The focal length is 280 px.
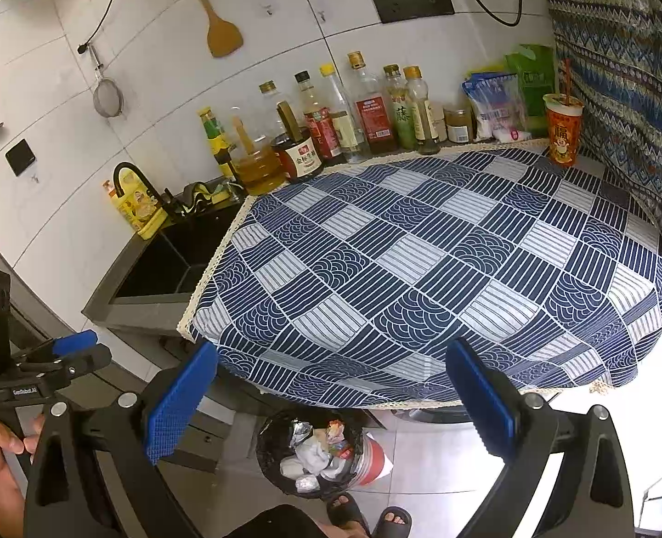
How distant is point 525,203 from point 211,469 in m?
1.495

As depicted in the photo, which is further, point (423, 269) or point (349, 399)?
point (349, 399)

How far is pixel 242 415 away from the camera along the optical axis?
121.3 cm

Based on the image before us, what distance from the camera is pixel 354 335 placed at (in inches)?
13.63

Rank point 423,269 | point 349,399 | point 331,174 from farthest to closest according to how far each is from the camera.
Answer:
point 331,174, point 349,399, point 423,269

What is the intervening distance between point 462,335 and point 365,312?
0.409 ft

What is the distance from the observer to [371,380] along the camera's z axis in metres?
0.438

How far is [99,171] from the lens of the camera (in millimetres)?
687

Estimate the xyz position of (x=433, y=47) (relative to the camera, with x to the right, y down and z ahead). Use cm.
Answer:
(23.1, -49.5, 45.9)

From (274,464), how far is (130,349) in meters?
0.622

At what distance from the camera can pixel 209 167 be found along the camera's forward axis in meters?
0.810

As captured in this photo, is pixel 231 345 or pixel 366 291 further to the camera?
pixel 231 345

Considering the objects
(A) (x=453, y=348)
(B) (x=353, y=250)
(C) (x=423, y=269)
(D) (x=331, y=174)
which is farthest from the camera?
(D) (x=331, y=174)

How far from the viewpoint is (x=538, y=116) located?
1.498 ft

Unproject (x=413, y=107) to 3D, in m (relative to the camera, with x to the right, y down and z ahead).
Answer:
(0.174, -0.337, 0.509)

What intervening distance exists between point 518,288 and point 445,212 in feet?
0.608

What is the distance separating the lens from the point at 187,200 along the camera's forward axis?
0.819 meters

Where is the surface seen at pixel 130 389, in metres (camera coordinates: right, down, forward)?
(-0.693, 0.423, 0.739)

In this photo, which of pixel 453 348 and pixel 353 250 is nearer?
pixel 453 348

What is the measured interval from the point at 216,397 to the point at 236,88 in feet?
3.991

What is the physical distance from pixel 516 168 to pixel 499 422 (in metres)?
0.538

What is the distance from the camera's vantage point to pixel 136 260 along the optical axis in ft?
2.533

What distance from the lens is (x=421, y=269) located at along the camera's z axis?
0.372 metres
